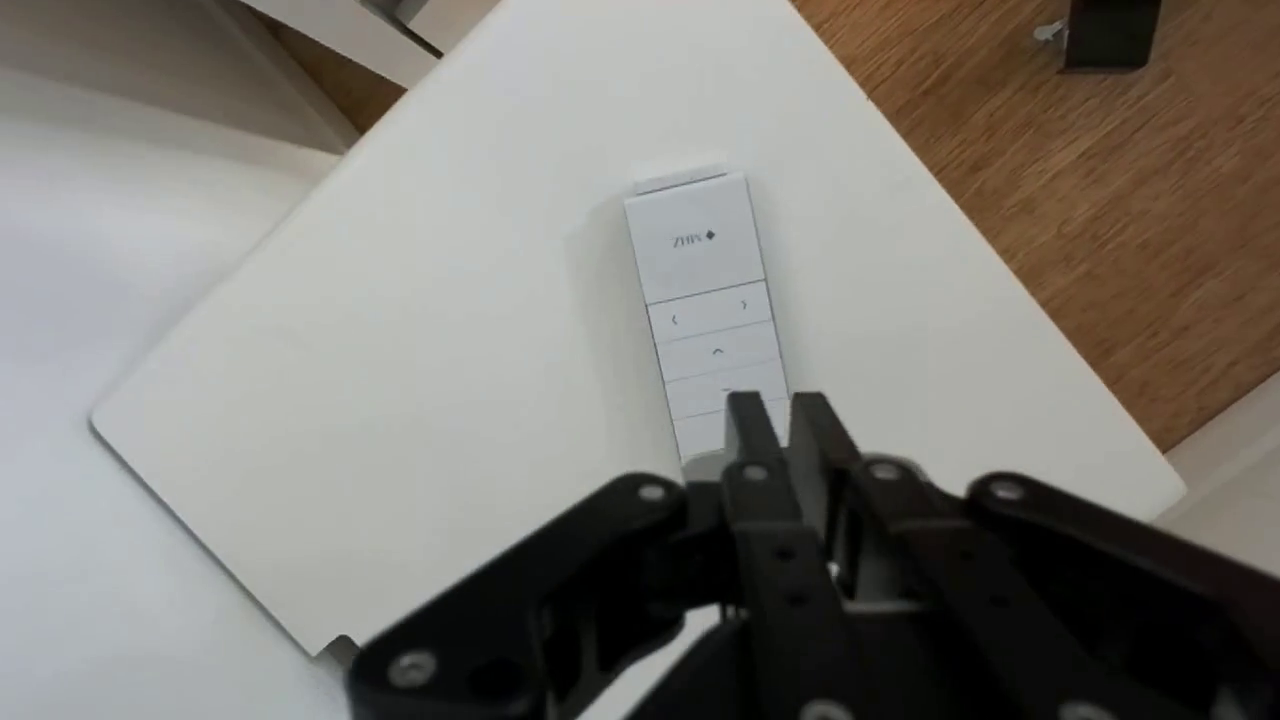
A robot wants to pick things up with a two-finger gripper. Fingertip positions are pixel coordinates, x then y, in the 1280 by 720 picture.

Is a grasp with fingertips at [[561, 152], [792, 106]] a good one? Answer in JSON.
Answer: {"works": false, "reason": "misses"}

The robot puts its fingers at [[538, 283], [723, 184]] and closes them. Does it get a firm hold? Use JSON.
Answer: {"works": false, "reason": "finger_hits_object"}

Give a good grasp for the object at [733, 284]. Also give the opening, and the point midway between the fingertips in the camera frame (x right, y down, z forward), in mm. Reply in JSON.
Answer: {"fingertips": [[624, 335], [801, 297]], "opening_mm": 64, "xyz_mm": [24, -17, 262]}

